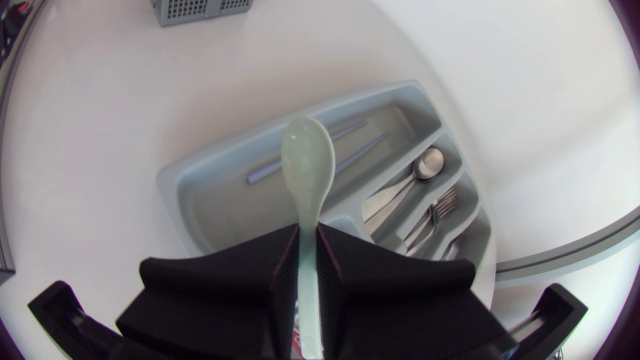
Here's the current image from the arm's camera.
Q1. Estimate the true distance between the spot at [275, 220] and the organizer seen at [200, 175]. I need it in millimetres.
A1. 75 mm or so.

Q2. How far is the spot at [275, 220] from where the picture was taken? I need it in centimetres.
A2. 19.2 cm, roughly.

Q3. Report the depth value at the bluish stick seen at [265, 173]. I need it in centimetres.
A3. It's 20.3 cm away.

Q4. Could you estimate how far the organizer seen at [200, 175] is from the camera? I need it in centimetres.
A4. It's about 15.7 cm away.

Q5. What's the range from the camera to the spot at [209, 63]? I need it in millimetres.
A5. It's 221 mm away.

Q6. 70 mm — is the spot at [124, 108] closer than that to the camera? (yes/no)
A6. no

